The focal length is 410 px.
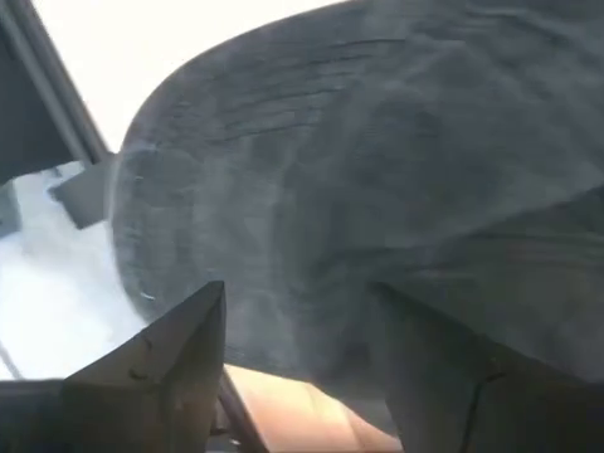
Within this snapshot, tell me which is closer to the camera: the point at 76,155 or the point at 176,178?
the point at 176,178

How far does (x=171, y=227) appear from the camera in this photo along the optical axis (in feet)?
0.511

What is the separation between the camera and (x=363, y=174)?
0.133 metres

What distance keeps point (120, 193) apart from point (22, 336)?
1.881m

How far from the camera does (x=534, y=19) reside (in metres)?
0.107

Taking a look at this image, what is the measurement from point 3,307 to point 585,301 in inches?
77.47

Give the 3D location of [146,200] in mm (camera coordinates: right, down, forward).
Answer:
(-61, -10, 154)

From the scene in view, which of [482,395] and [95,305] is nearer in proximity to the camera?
[482,395]

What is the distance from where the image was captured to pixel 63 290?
1413 millimetres

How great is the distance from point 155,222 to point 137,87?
0.076 meters

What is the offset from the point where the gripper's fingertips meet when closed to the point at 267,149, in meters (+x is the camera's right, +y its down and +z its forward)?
(-0.011, -0.045, 0.028)

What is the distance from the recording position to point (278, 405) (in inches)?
9.08

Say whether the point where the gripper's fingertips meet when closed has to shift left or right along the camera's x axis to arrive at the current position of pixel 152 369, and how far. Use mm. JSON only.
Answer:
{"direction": "left", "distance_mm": 21}

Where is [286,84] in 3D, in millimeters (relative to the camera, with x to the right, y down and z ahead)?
(-5, -45, 131)

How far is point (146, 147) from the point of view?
0.483 feet

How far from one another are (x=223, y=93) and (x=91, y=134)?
105 mm

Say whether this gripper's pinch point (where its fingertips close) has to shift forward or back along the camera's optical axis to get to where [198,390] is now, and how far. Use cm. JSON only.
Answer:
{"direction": "back", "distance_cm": 3.7}

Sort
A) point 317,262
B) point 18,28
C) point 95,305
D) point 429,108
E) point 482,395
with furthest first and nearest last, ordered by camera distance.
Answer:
point 95,305
point 18,28
point 317,262
point 429,108
point 482,395

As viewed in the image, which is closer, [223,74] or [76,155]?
[223,74]

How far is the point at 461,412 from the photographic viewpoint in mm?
69

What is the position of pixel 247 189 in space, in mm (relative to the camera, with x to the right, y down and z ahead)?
(-20, -13, 144)

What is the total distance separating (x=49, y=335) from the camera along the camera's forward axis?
1.544 m

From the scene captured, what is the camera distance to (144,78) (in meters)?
0.187

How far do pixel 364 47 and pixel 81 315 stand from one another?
1.619 m

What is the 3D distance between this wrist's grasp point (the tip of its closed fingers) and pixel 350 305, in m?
0.042

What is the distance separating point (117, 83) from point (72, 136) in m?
0.038

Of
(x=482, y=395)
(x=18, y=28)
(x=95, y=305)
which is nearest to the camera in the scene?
(x=482, y=395)
